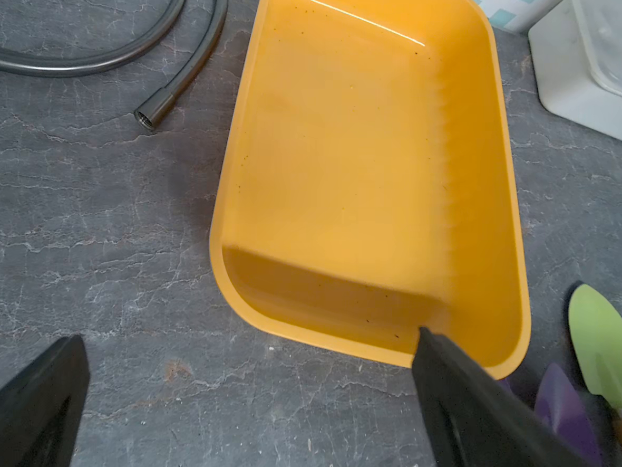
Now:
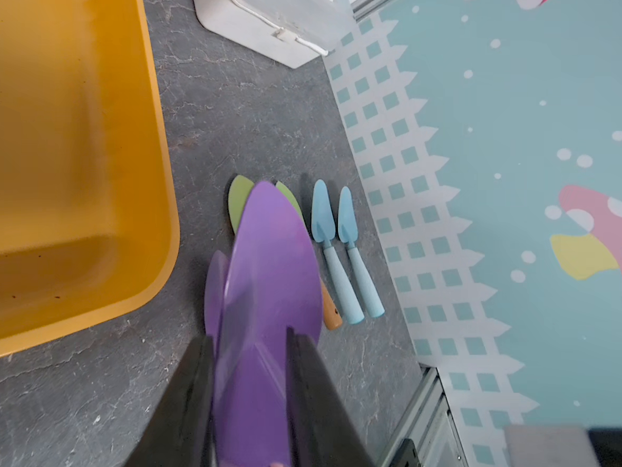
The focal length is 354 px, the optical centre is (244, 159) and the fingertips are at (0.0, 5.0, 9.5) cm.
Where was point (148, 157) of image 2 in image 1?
[499, 235]
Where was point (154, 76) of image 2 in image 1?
[510, 160]
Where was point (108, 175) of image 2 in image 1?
[446, 243]
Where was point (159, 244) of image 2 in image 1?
[504, 326]
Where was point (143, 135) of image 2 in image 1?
[493, 213]
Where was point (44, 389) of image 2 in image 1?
[379, 409]
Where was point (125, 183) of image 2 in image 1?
[463, 255]
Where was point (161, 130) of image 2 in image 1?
[515, 213]
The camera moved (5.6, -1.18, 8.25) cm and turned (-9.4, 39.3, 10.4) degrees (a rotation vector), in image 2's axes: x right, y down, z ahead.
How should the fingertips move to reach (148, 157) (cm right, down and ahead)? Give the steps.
In image 1: (499, 235)
Lens distortion: small
Corrected for the turn = (499, 235) rotated by (9.4, -39.3, -10.4) degrees = (224, 148)
Parallax in x = 224 − 148 = 76 px
Pixels from centre = 224 − 244 = -20 px
Depth = (focal length × move right − pixels from centre × move ahead) ÷ parallax = (354 × 5.6 − (-20) × 8.25) ÷ 76 = (1982.4 − (-165)) ÷ 76 = 2147.4 ÷ 76 = 28.3 cm
Right of the camera = (x − centre x) × depth ÷ focal length = (148 − 244) × 28.3 ÷ 354 = -7.7 cm
Down from the camera = (y − centre y) × depth ÷ focal length = (157 − 159) × 28.3 ÷ 354 = -0.2 cm
Offset = (right, down, depth) − fingertips = (-7.7, -0.2, 28.3) − (0.0, 5.0, 9.5) = (-7.7, -5.2, 18.8) cm
Between the fingers? no
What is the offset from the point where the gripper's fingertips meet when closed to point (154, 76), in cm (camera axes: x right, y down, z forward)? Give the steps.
In image 1: (510, 160)
Lens distortion: small
Corrected for the turn = (510, 160) rotated by (9.4, -39.3, -10.4) degrees = (224, 86)
Parallax in x = 224 − 154 = 70 px
Pixels from centre = 224 − 244 = -20 px
Depth = (focal length × move right − pixels from centre × move ahead) ÷ parallax = (354 × 5.6 − (-20) × 8.25) ÷ 70 = (1982.4 − (-165)) ÷ 70 = 2147.4 ÷ 70 = 30.7 cm
Right of the camera ≈ -7.8 cm
Down from the camera ≈ -6.8 cm
Offset = (right, down, depth) − fingertips = (-7.8, -6.8, 30.7) − (0.0, 5.0, 9.5) = (-7.8, -11.8, 21.2) cm
Between the fingers? no
